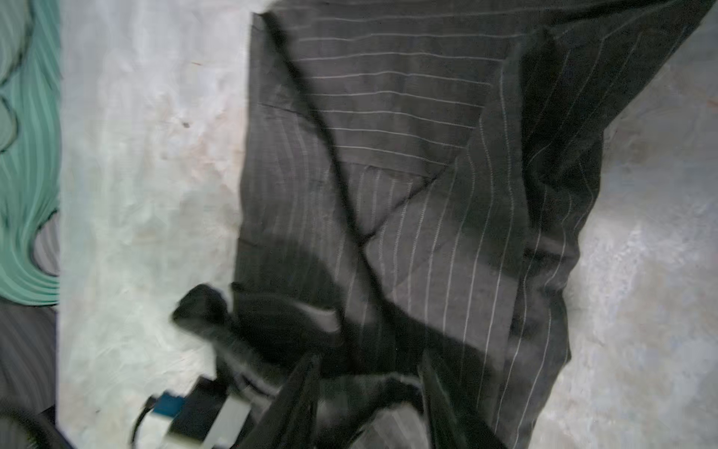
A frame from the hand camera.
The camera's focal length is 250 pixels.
So how far away from us is the spot at (244, 31) in this picture? Reply in plain English.
Answer:
Somewhere near 0.227 m.
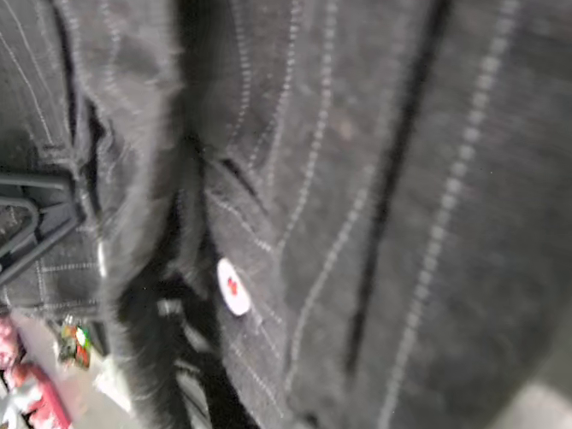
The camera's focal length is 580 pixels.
So how far away from us is the spot at (190, 244) in this picture? Reply in plain English.
Answer:
Somewhere near 0.161 m.
